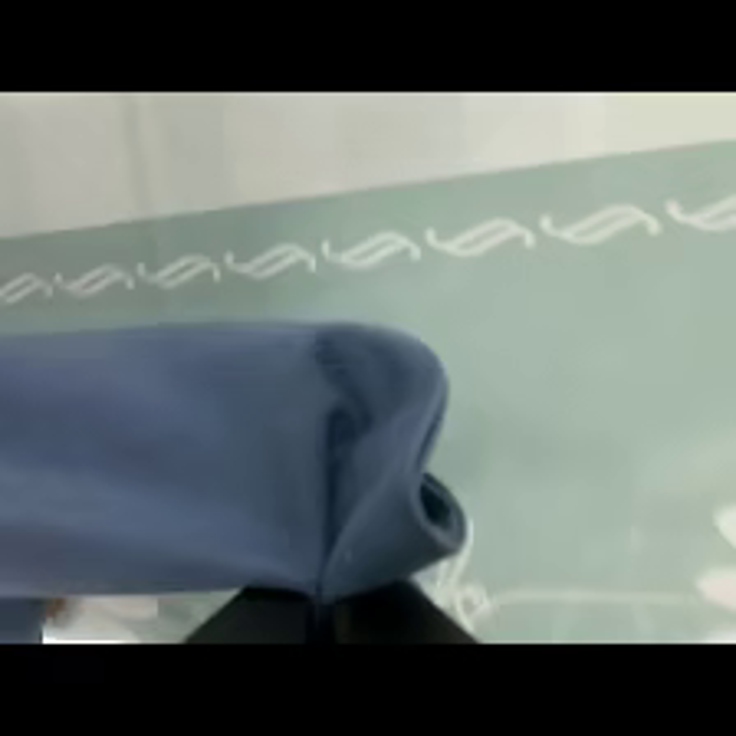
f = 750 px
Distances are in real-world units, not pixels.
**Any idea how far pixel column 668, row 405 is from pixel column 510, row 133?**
10.3 centimetres

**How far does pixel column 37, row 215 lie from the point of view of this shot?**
30.3 centimetres

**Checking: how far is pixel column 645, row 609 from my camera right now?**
25.7 centimetres

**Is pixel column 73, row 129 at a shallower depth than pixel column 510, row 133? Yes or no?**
no

